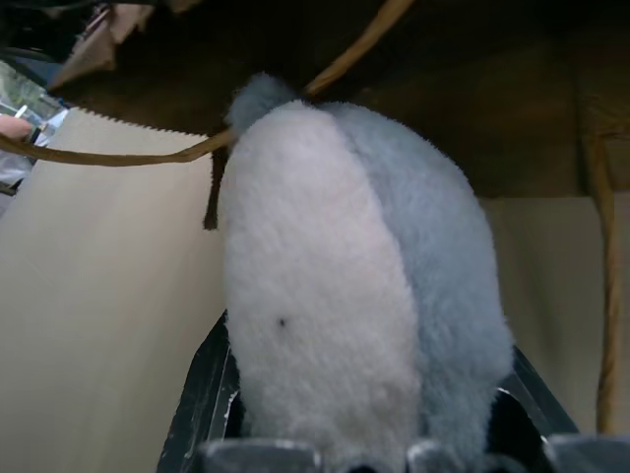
* **pixel of the whitish-grey ball toy:** x=346, y=325
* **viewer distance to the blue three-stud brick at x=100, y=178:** Not in frame
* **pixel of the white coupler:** No white coupler in view
